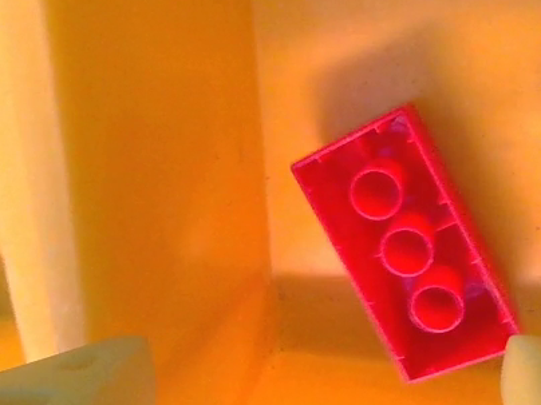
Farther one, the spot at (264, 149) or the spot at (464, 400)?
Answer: spot at (264, 149)
